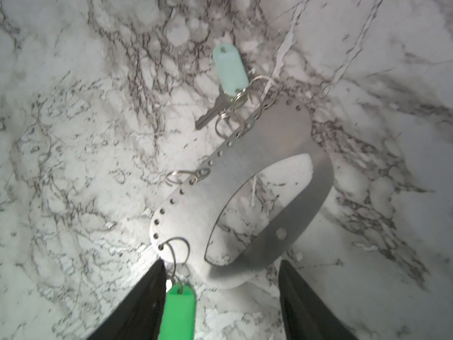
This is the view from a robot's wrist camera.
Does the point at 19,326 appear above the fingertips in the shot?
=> no
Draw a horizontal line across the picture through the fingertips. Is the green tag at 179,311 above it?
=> no
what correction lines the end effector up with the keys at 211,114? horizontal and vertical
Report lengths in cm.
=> 0.8 to the left and 5.0 up
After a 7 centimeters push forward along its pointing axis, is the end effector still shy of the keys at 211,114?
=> yes
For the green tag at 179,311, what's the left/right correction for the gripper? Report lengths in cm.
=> 2.8 to the left
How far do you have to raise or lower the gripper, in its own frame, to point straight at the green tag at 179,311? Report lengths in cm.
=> 5.4 down
